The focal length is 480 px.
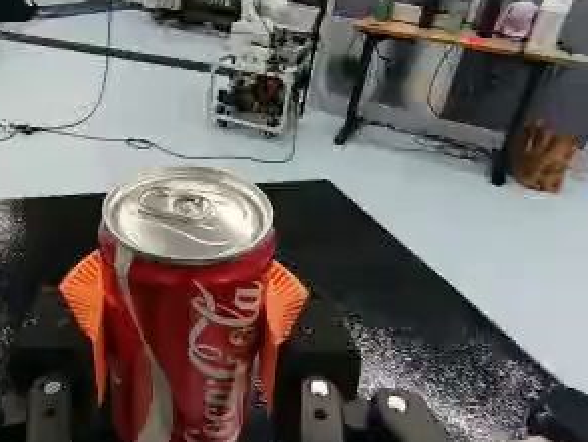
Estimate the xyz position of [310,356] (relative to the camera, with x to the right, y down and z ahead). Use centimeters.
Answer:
(0.4, 3.8, 14.3)

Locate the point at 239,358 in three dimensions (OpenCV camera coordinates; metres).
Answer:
(-0.019, 0.046, 0.163)

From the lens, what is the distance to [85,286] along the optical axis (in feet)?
0.523

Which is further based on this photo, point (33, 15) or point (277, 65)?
point (33, 15)

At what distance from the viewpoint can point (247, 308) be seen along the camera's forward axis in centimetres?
15.3

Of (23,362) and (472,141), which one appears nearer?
(23,362)

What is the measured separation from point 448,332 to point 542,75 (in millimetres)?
3035

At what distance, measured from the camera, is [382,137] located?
3.410 m

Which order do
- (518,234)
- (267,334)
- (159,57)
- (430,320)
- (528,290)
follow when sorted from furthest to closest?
(159,57), (518,234), (528,290), (430,320), (267,334)

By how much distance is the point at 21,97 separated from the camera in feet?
8.986

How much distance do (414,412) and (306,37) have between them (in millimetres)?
3139

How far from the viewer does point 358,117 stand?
3596 millimetres

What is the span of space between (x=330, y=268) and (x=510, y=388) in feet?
0.510

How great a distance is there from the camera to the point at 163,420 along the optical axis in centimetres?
16.8

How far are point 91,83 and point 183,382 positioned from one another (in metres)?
3.536

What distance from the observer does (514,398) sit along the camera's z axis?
0.367m

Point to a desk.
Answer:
(452, 47)

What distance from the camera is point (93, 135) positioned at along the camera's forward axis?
8.032 feet

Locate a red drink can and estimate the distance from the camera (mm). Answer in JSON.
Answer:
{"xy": [187, 376], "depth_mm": 158}
